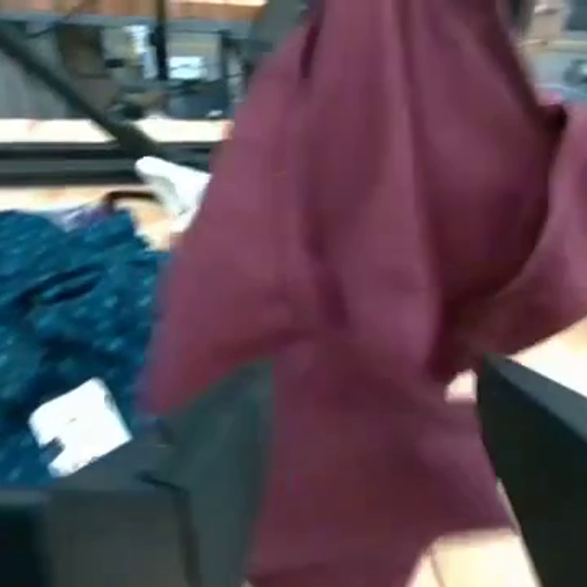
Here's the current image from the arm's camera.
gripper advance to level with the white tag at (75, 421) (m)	0.14
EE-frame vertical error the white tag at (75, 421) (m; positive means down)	+0.10
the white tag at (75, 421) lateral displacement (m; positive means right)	-0.15
